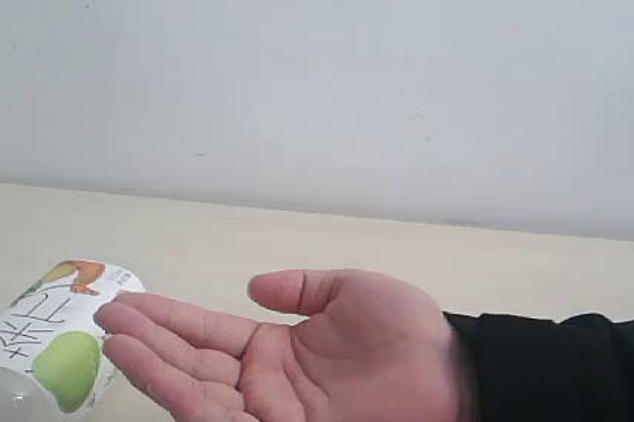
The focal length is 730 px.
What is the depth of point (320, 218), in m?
0.673
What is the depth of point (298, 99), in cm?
63.2
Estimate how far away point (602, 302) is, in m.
0.587
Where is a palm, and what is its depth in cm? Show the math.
Pixel: (374, 357)
Edges: (131, 380), (461, 360)
Apparent size = sqrt((461 - 131)^2 + (380 - 360)^2) = 331 px
Actual size ≈ 12.2 cm
Distance = focal length * actual size / apparent size = 730 * 12.2 / 331 = 26.9 cm
